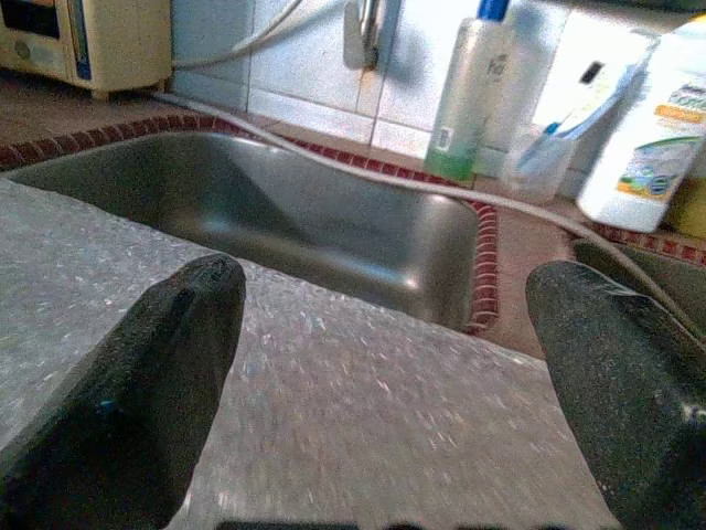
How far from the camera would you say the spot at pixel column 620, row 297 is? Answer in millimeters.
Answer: Somewhere near 76 millimeters.
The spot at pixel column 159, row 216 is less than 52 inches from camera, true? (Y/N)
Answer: Y
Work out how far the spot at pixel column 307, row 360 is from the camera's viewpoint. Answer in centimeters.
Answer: Around 17.2 centimeters.
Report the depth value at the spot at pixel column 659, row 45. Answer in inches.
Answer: 16.8 inches, roughly.
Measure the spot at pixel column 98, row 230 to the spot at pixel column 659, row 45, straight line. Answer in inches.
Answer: They're about 20.0 inches apart.
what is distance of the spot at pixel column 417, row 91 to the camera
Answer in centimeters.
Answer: 56.8 centimeters from the camera.
